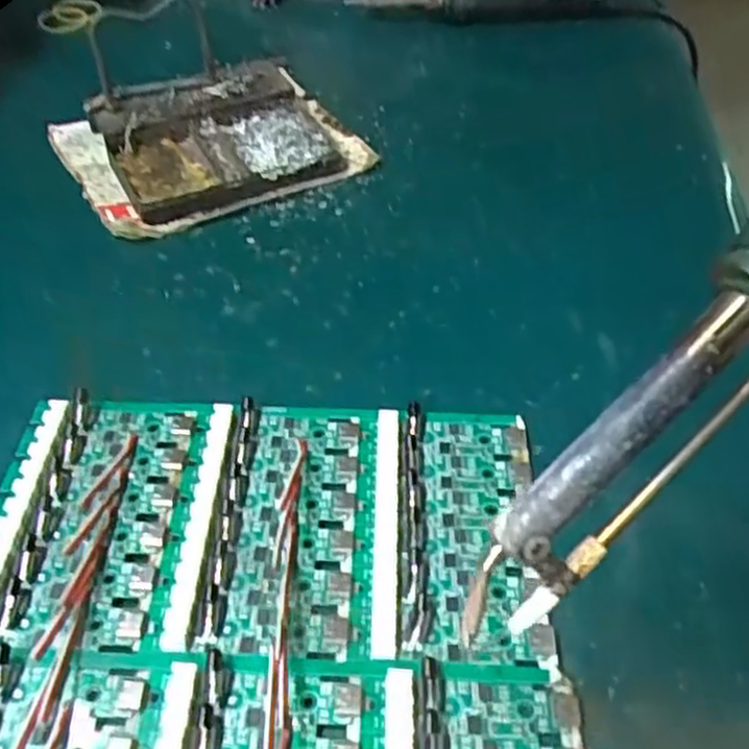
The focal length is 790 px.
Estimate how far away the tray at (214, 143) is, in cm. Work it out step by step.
Edges: (48, 126), (379, 161)
Actual size ≈ 18.4 cm
Size in pixels = sqrt((379 - 48)^2 + (161 - 126)^2) = 333 px
Distance = focal length * actual size / size in pixels = 790 * 18.4 / 333 = 43.7 cm
